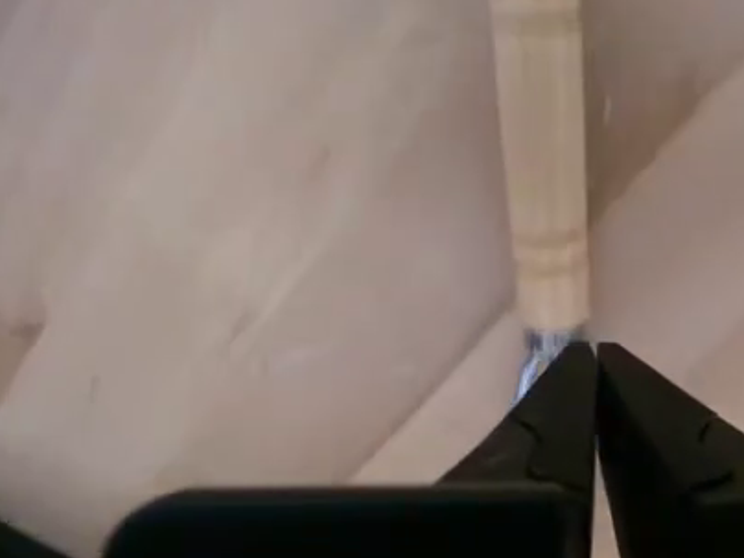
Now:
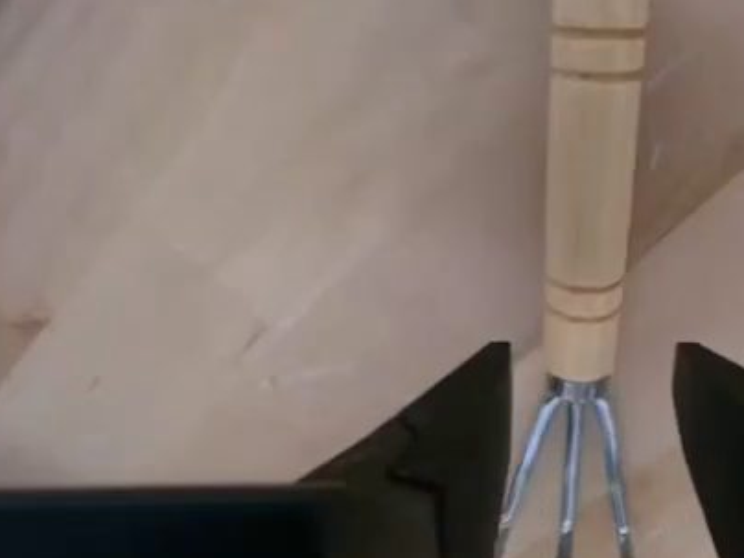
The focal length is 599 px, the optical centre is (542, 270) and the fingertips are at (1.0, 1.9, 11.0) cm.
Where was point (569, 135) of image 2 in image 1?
[514, 87]
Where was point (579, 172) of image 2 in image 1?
[527, 123]
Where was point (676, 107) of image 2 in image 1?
[623, 54]
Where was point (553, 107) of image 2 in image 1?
[496, 62]
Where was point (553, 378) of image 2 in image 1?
[530, 333]
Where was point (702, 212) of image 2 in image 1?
[660, 158]
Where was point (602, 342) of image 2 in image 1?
[574, 291]
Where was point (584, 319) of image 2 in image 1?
[554, 272]
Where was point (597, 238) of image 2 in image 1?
[555, 193]
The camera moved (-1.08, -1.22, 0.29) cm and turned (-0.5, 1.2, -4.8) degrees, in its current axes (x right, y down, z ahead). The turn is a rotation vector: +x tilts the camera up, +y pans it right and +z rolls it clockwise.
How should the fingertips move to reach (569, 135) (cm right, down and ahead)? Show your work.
Same point in image 1: (514, 87)
Lens distortion: small
With the camera's turn undone = (514, 87) rotated by (0.5, -1.2, 4.8) degrees = (517, 79)
Parallax in y = 79 - 135 = -56 px
Pixels from centre = 79 - 270 = -191 px
Depth = (focal length · move down - pixels from centre · move ahead) / parallax = (599 · (-1.22) - (-191) · 0.29) / (-56) = (-730.78 - (-55.39)) / (-56) = -675.39 / (-56) = 12.1 cm
Right of the camera = (x - centre x) · depth / focal length = (569 - 542) · 12.1 / 599 = 0.5 cm
Down from the camera = (y - centre y) · depth / focal length = (135 - 270) · 12.1 / 599 = -2.7 cm
Offset = (right, down, depth) - fingertips = (0.5, -2.7, 12.1) - (1.0, 1.9, 11.0) = (-0.5, -4.6, 1.1) cm
Between the fingers? no
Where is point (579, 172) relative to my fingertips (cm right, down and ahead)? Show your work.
Same point in image 1: (527, 123)
Lens distortion: small
With the camera's turn undone = (527, 123) rotated by (0.5, -1.2, 4.8) degrees = (527, 116)
Parallax in y = 116 - 172 = -56 px
Pixels from centre = 116 - 270 = -154 px
Depth = (focal length · move down - pixels from centre · move ahead) / parallax = (599 · (-1.22) - (-154) · 0.29) / (-56) = (-730.78 - (-44.66)) / (-56) = -686.12 / (-56) = 12.3 cm
Right of the camera = (x - centre x) · depth / focal length = (579 - 542) · 12.3 / 599 = 0.8 cm
Down from the camera = (y - centre y) · depth / focal length = (172 - 270) · 12.3 / 599 = -2.0 cm
Offset = (right, down, depth) - fingertips = (0.8, -2.0, 12.3) - (1.0, 1.9, 11.0) = (-0.2, -3.9, 1.3) cm
Between the fingers? no
